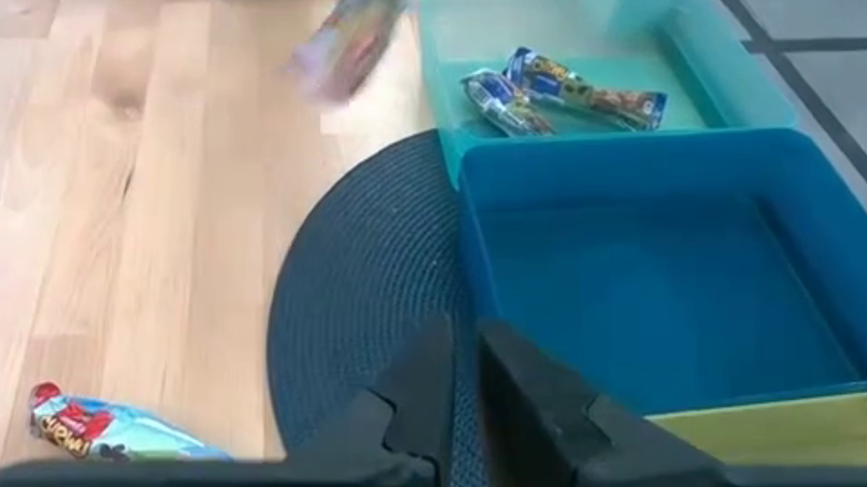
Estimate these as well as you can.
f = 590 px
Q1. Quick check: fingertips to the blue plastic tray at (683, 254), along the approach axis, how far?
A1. 313 millimetres

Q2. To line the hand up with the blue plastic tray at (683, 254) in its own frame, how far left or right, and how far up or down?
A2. Right 197 millimetres, down 101 millimetres

